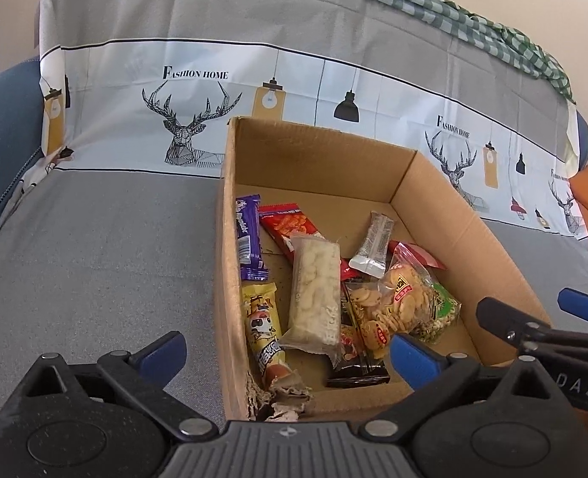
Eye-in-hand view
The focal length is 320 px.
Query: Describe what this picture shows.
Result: A black gripper with blue pads is in front of an open cardboard box of packaged snacks on a grey surface, with deer-printed fabric behind it.
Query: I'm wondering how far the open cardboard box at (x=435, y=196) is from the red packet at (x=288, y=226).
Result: 20.8 centimetres
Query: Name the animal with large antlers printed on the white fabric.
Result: a deer
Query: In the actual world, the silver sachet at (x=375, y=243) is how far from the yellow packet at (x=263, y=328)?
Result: 19.5 centimetres
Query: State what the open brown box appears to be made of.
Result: cardboard
